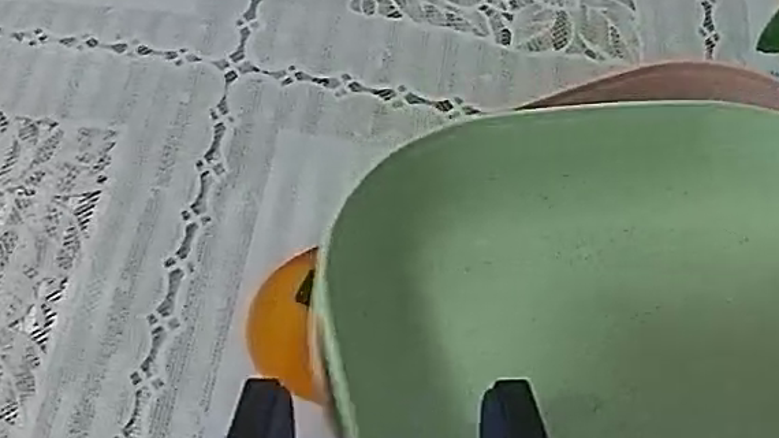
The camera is 15 centimeters above the table.
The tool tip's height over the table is 3 centimeters.
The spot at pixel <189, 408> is 0 centimeters above the table.
